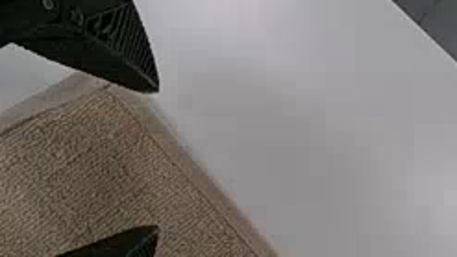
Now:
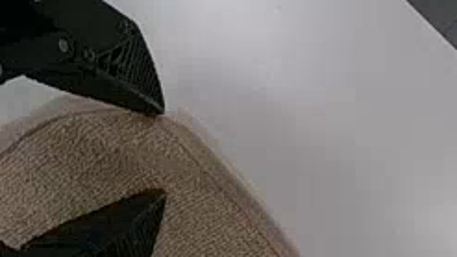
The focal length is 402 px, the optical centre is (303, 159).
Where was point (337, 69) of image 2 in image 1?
[288, 43]
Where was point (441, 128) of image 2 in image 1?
[392, 98]
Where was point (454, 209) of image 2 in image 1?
[406, 175]
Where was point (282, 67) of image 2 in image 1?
[232, 43]
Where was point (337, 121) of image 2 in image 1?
[288, 93]
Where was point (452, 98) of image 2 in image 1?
[403, 69]
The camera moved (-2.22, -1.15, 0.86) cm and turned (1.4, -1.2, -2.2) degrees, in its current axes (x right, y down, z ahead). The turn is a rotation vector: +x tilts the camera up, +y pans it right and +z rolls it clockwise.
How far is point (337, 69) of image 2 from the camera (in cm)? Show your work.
Same point in image 1: (288, 43)
Lens distortion: small
Corrected for the turn = (288, 43) rotated by (-1.4, 1.2, 2.2) degrees = (301, 53)
Shift in x = 301 − 337 = -36 px
Pixels from centre = 301 − 303 = -2 px
Depth = (focal length × move right − pixels from centre × move ahead) ÷ shift = (402 × (-2.22) − (-2) × 0.86) ÷ (-36) = (-892.44 − (-1.72)) ÷ (-36) = -890.72 ÷ (-36) = 24.7 cm
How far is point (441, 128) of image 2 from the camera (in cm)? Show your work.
Same point in image 1: (392, 98)
Lens distortion: small
Corrected for the turn = (392, 98) rotated by (-1.4, 1.2, 2.2) degrees = (403, 111)
Shift in x = 403 − 441 = -38 px
Pixels from centre = 403 − 303 = 100 px
Depth = (focal length × move right − pixels from centre × move ahead) ÷ shift = (402 × (-2.22) − 100 × 0.86) ÷ (-38) = (-892.44 − 86) ÷ (-38) = -978.44 ÷ (-38) = 25.7 cm
